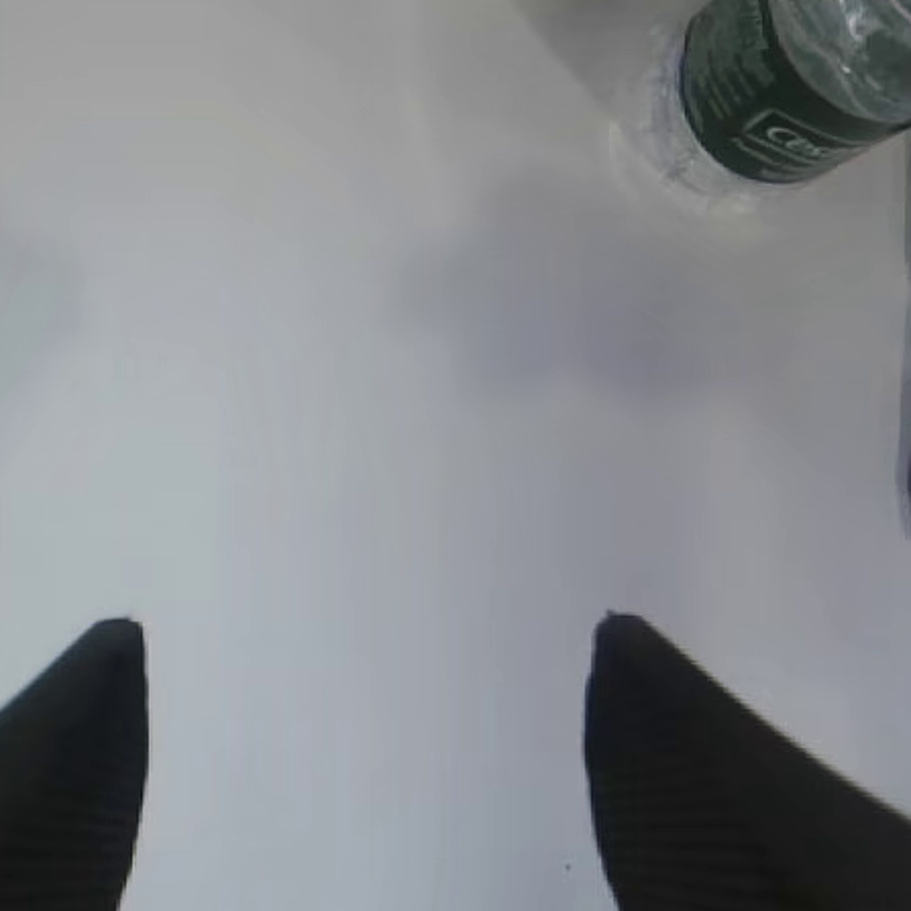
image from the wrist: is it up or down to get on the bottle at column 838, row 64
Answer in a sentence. To be aimed dead at the bottle at column 838, row 64, I should move in my camera view up.
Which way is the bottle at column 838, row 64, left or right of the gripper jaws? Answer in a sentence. In this image, the bottle at column 838, row 64 sits on the gripper's right.
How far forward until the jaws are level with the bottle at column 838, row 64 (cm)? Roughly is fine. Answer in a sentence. Depth-wise, along the approach, the bottle at column 838, row 64 lies in front of the fingers by 15 centimetres.
